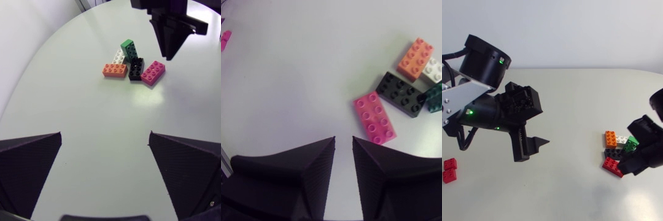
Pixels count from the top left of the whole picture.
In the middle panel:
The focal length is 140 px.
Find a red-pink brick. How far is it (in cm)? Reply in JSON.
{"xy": [374, 117], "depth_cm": 16.5}
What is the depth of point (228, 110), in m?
0.235
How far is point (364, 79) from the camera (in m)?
0.194
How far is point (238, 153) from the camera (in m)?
0.212
